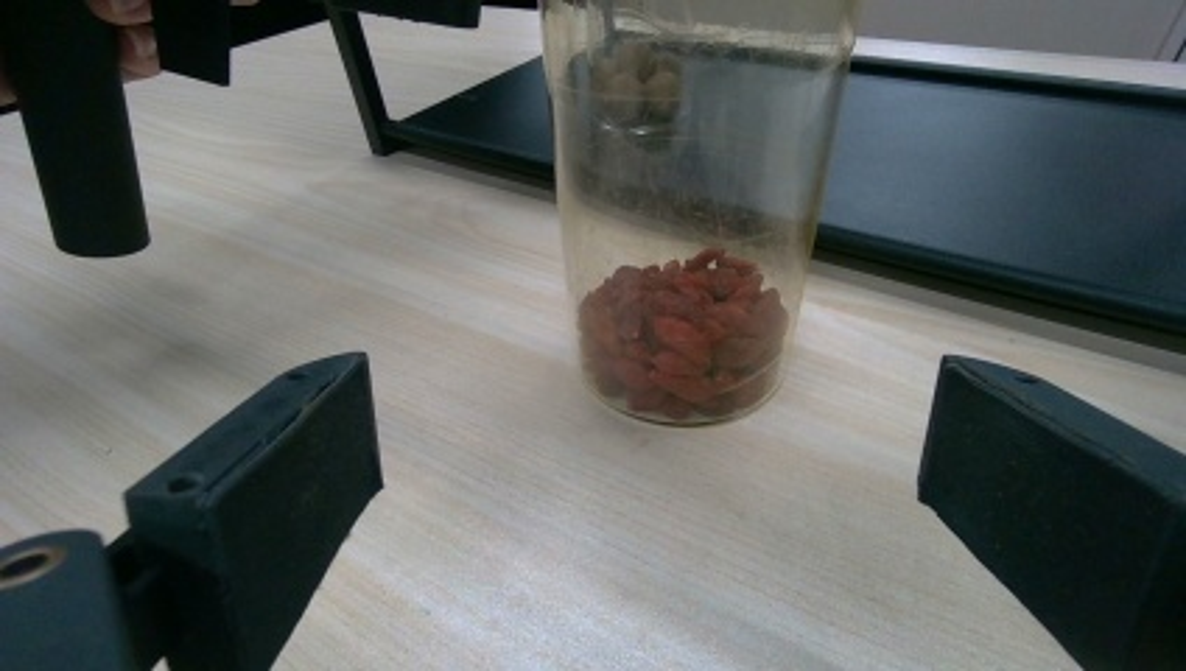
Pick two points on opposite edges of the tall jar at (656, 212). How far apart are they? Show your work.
Real span ~ 6.0 cm
Edge pixels: (560, 212), (818, 212)
Span in pixels = 818 - 560 = 258 px
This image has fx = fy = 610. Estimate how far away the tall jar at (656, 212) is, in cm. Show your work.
Depth = focal length * real span / span in pixels = 610 * 6.0 / 258 = 14.2 cm
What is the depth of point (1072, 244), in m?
0.208
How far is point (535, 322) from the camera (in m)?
0.205
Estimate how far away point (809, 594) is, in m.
0.128
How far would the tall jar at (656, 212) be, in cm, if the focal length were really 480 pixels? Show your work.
Depth = focal length * real span / span in pixels = 480 * 6.0 / 258 = 11.2 cm
